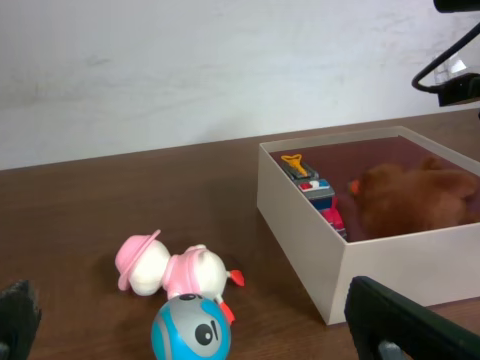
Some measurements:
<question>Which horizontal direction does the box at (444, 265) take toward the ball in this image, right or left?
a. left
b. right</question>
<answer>a</answer>
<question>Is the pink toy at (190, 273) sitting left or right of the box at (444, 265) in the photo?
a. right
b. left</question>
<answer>b</answer>
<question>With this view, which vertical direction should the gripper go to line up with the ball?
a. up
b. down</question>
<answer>b</answer>
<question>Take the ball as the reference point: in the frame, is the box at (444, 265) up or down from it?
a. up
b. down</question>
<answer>a</answer>
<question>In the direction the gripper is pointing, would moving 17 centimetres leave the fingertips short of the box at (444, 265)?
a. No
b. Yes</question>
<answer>a</answer>
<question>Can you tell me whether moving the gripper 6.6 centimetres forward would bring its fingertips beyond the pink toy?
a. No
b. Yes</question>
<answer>a</answer>
